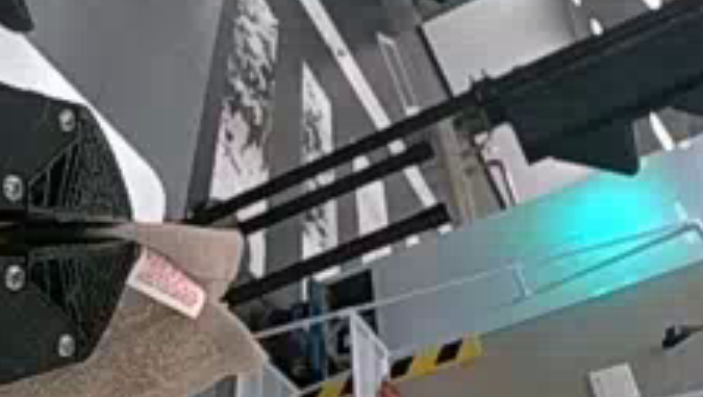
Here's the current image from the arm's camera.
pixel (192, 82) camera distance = 301 cm
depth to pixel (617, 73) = 192 cm
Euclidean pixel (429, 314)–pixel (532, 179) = 805 cm
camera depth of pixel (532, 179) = 1016 cm
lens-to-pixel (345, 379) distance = 250 cm
